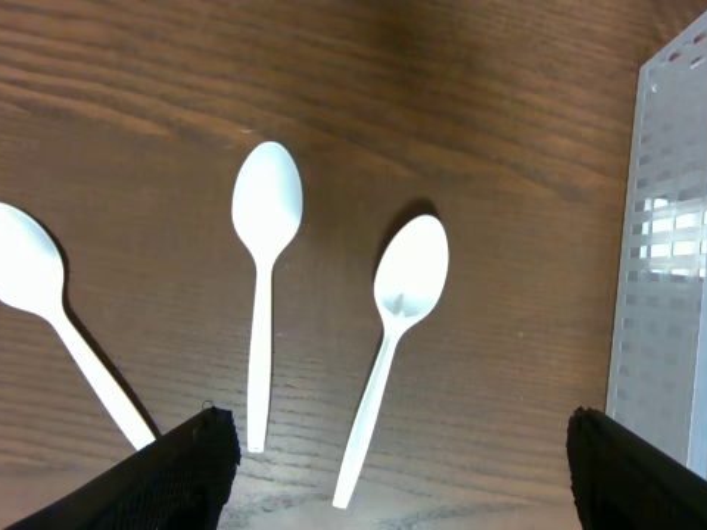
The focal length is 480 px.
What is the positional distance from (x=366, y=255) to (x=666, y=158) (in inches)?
6.76

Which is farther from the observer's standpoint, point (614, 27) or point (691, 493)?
point (614, 27)

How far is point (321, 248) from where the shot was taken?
272mm

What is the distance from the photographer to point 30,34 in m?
0.268

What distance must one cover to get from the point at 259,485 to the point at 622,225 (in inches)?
10.27

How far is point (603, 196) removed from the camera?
0.916ft

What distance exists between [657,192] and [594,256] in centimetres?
5.1

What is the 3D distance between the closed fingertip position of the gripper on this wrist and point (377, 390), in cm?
17.9

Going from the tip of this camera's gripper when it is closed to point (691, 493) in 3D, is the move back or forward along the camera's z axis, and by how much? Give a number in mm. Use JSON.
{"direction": "back", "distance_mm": 38}

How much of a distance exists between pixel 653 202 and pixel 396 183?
143 millimetres

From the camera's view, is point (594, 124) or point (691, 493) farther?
point (594, 124)

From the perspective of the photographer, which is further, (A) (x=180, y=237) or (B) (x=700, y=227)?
(A) (x=180, y=237)

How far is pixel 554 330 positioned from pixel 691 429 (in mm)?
93

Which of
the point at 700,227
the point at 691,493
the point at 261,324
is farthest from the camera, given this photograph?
the point at 261,324

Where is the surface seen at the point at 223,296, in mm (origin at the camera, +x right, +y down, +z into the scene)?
(-71, 17, 269)

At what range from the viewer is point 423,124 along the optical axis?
0.905ft

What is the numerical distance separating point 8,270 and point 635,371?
1.113 feet

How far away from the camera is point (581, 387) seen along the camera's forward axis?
27.6cm

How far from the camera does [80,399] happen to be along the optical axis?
0.870 ft

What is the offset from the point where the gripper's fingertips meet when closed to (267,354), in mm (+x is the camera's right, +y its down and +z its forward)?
(-54, 15, 173)

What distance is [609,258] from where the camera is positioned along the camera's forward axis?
0.279 m

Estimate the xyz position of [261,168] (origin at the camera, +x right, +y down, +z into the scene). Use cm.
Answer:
(-5.0, -5.3, 26.7)

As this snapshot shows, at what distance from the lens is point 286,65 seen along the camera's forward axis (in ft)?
0.897

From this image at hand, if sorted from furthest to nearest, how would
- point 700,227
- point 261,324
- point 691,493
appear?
point 261,324, point 700,227, point 691,493

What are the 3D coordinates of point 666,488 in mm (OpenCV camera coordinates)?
(42, 30, 60)

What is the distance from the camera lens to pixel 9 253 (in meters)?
0.262

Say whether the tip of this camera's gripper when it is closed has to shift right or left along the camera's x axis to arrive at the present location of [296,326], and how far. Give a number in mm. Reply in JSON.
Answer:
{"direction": "left", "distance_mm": 39}
